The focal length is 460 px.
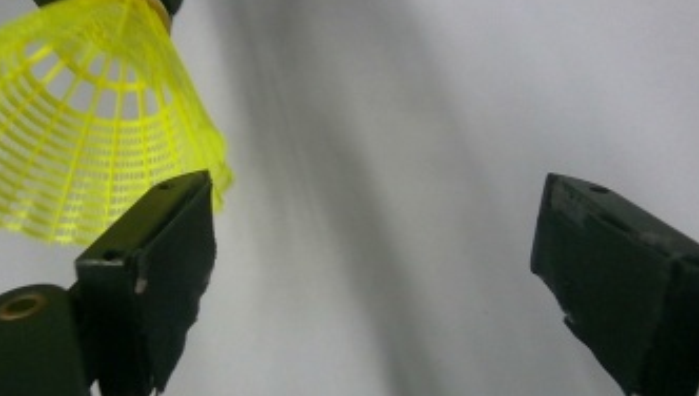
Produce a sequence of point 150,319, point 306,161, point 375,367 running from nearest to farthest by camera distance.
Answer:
point 150,319 < point 375,367 < point 306,161

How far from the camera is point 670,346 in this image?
0.072m

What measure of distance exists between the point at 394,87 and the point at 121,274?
0.570 ft

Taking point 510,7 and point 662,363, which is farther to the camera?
point 510,7

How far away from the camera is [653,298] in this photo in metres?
0.071

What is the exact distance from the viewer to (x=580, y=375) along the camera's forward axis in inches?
7.02

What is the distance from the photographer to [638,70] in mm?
210

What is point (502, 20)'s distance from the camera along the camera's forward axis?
0.727 feet

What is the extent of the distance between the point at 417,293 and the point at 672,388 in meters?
0.117

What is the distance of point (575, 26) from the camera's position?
21.8 cm

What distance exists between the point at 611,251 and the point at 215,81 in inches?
7.52

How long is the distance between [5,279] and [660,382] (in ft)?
0.788

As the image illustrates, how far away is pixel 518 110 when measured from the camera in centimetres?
20.8

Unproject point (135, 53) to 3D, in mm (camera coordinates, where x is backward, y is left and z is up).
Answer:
(-114, 55, 37)

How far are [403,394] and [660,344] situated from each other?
0.404ft

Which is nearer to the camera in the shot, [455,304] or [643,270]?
[643,270]

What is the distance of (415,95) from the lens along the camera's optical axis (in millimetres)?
213

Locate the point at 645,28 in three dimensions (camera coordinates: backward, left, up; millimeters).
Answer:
(-216, -138, 79)

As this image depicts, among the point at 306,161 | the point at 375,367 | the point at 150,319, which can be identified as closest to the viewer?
the point at 150,319

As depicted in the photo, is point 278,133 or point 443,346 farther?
point 278,133

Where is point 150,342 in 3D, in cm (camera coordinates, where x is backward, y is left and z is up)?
(-6.7, 2.9, -2.1)

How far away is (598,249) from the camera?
0.084 metres

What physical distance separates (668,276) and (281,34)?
0.200 meters
